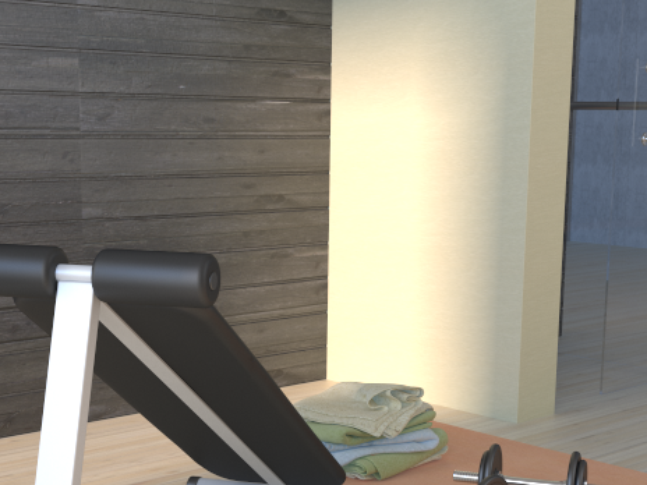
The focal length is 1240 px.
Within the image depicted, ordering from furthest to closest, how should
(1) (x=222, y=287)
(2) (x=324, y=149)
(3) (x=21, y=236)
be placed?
1. (2) (x=324, y=149)
2. (1) (x=222, y=287)
3. (3) (x=21, y=236)

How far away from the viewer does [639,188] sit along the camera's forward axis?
170 inches

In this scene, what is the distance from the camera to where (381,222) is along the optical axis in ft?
14.1

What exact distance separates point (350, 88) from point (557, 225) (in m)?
0.91

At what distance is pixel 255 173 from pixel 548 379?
3.94 feet

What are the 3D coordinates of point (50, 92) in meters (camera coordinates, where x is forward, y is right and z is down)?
(3.67, -0.80, -0.44)

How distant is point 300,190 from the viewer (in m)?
4.38

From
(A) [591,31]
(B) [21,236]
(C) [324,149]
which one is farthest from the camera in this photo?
(A) [591,31]

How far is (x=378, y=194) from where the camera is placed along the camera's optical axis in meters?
4.30

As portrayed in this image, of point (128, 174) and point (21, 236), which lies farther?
point (128, 174)

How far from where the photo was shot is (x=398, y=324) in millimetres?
4264

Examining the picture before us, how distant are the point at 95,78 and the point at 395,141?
3.43 ft

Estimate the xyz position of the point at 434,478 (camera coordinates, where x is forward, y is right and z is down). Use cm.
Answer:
(327, 30, 63)

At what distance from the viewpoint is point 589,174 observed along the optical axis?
490 cm

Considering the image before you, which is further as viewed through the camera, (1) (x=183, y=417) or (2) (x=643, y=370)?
(2) (x=643, y=370)

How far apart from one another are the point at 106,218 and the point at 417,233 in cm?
104

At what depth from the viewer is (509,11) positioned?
3855 mm

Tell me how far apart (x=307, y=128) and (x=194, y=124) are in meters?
0.50

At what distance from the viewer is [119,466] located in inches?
132

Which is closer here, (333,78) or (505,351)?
(505,351)

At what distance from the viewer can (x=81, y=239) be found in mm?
3775

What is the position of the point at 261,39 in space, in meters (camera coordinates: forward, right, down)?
(4.20, -0.21, -0.67)

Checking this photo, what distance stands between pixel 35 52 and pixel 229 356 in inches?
72.1
